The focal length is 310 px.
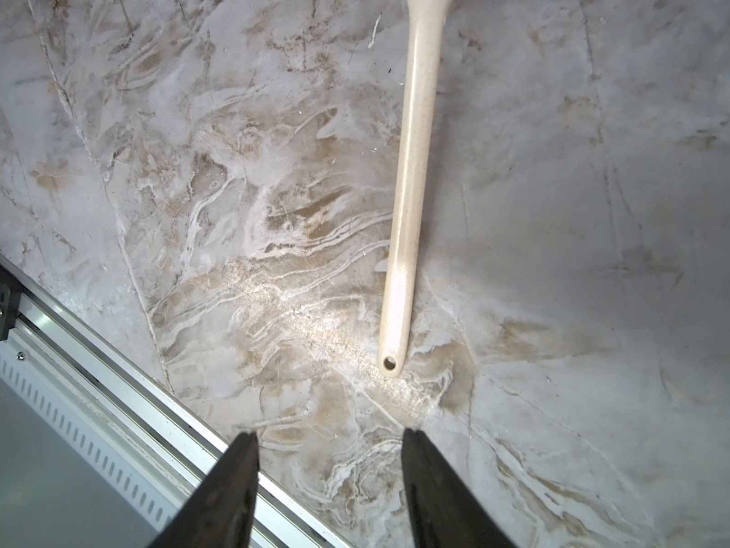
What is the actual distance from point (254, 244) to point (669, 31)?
256 millimetres

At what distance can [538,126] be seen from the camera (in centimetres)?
18.2

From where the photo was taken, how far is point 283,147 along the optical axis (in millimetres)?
213

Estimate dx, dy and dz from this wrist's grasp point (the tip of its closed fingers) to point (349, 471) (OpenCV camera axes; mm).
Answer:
(-3, 87, 134)

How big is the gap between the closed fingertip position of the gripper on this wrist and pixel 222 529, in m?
0.037

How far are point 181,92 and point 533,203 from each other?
10.23 inches

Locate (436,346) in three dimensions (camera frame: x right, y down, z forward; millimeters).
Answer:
(45, 44, 207)

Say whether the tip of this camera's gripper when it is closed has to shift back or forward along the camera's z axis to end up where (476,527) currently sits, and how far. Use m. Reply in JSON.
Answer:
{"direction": "back", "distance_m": 0.032}

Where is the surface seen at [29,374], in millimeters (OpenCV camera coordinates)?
(-367, 102, 296)

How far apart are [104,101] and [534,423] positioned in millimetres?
398

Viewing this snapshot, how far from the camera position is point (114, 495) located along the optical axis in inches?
11.32

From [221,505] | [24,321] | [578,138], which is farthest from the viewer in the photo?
[24,321]

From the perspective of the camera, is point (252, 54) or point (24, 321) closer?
point (252, 54)

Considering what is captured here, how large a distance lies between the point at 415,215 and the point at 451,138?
5.2cm

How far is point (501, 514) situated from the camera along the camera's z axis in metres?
0.210

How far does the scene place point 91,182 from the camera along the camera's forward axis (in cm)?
25.3

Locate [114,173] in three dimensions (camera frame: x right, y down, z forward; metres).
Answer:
(-0.221, -0.082, 0.246)

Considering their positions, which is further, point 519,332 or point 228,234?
point 228,234

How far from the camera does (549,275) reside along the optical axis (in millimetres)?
189

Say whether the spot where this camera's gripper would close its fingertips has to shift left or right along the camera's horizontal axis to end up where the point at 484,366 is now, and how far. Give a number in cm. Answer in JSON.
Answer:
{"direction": "right", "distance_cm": 8.4}

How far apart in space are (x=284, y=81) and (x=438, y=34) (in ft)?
0.363

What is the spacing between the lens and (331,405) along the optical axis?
0.744 ft

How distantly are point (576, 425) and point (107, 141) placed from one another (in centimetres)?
40.0

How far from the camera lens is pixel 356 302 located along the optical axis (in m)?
0.215

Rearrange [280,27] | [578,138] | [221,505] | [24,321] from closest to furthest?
[221,505] → [578,138] → [280,27] → [24,321]

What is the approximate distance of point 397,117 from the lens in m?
0.196

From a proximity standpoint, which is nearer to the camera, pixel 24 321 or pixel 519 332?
pixel 519 332
